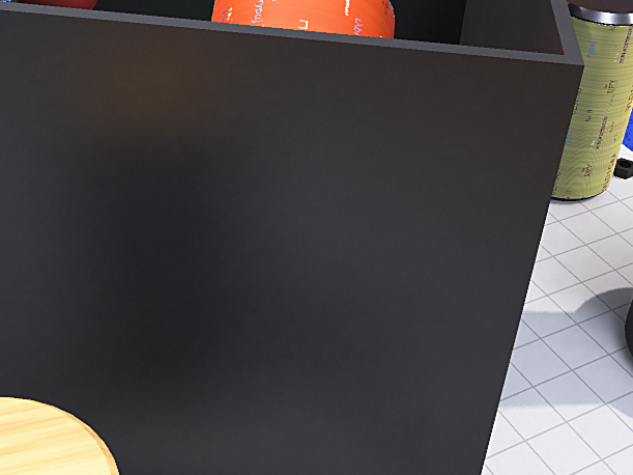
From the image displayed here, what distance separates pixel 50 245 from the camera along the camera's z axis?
0.975ft

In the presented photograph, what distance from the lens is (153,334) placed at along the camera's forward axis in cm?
31.7

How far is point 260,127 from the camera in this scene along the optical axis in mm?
265

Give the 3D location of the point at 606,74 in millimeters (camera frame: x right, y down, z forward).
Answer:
(157, -88, 521)

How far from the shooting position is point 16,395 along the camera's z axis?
0.341 m

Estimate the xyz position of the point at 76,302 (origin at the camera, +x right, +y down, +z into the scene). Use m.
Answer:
(-0.076, 0.021, 0.311)

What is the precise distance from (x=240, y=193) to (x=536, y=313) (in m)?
0.263

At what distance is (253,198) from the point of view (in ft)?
0.920

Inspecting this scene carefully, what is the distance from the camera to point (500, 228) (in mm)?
280

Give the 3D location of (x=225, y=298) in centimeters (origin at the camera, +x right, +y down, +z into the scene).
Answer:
(-2.8, 1.9, 30.5)

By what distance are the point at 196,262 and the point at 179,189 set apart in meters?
0.027

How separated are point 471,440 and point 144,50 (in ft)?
0.578

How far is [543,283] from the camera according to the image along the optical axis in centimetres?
51.8

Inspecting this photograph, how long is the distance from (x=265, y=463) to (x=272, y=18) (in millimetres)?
162

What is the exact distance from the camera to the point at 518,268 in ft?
0.946

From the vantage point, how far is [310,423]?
0.339 metres
